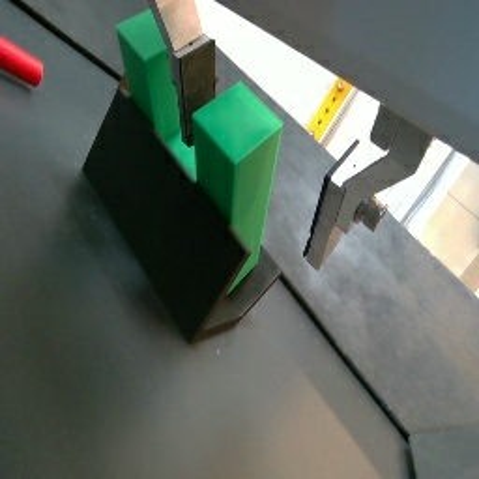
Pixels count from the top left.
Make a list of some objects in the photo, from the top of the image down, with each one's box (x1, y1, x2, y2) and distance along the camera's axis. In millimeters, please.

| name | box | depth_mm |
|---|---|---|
| green U-shaped block | [116, 11, 283, 290] | 124 |
| red cylinder | [0, 37, 43, 86] | 202 |
| black block holder | [84, 88, 281, 342] | 159 |

